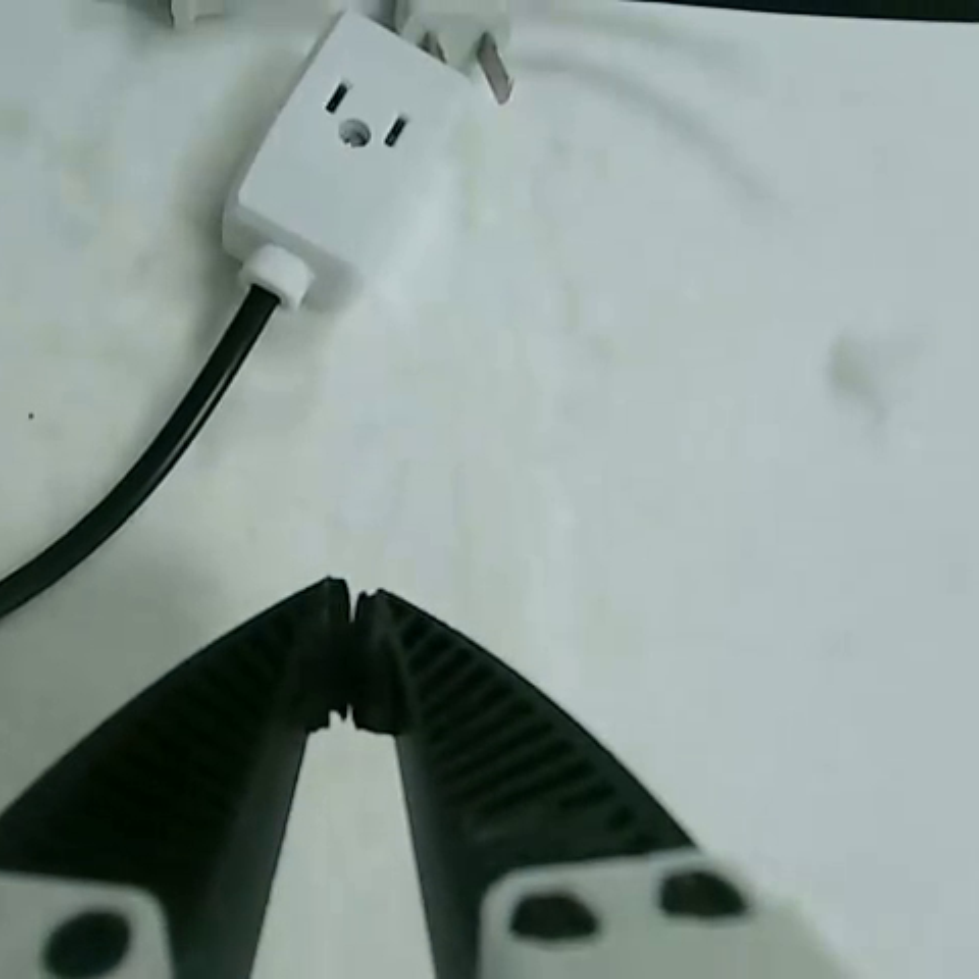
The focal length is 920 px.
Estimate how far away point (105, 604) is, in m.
0.150
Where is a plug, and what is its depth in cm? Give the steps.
Location: (331, 188)
Endpoints: (270, 130), (417, 214)
Span in the image = √((417 - 270)² + (214 - 130)²) = 169 px
True span ≈ 2.9 cm
Depth = focal length × true span / span in the image = 920 × 2.9 / 169 = 15.8 cm
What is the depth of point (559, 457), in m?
0.177
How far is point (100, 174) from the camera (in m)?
0.168
